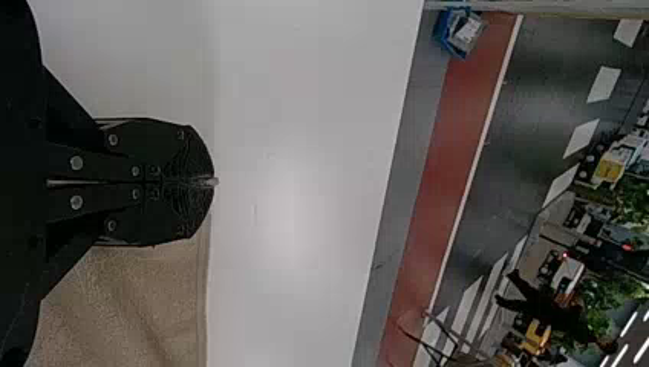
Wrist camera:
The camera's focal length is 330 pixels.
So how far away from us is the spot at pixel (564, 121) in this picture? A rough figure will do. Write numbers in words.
Fifteen feet.
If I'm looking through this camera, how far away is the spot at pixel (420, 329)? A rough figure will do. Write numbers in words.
Twelve feet.
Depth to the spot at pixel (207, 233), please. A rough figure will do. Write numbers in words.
One foot.
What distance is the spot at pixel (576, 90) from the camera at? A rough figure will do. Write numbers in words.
Fifteen feet.
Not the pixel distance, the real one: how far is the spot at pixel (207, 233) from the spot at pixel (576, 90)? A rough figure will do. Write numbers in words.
Eighteen feet.
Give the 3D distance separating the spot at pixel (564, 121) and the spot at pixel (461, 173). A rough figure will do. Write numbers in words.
Ten feet.
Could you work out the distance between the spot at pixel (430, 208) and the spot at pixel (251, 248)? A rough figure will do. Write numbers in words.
Eight feet.
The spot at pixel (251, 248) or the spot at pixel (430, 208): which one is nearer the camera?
The spot at pixel (251, 248).
